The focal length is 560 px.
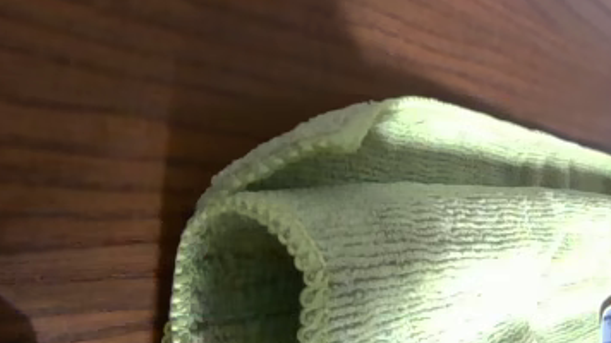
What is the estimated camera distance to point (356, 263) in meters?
0.100

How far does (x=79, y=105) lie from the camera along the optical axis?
0.311 feet

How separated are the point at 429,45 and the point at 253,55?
6.9 cm

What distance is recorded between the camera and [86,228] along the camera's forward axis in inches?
3.89

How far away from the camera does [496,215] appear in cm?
15.4

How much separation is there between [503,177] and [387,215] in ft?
0.327

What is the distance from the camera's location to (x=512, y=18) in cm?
20.4

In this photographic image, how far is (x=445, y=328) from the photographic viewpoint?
0.416ft

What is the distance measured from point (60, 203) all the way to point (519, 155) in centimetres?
16.4

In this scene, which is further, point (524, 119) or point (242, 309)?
point (524, 119)

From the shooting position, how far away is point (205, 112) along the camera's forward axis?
0.114 m

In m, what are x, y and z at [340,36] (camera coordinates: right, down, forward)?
(0.009, -0.033, 0.140)

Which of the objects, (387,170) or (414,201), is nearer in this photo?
(414,201)

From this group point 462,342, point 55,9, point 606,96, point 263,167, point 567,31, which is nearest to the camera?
point 55,9

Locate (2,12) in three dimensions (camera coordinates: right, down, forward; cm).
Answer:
(-4.6, -2.4, 8.4)

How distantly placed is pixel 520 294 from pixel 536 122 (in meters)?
0.090

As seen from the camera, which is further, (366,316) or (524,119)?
(524,119)

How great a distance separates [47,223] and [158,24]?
4.1 cm

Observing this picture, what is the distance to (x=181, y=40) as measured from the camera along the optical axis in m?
0.107

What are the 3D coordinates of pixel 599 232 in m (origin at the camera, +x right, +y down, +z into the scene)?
(0.122, 0.025, 0.232)

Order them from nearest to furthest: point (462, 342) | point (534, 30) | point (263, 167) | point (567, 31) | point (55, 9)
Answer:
point (55, 9) < point (263, 167) < point (462, 342) < point (534, 30) < point (567, 31)

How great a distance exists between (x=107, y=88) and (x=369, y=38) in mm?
75

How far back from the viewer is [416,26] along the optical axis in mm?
162
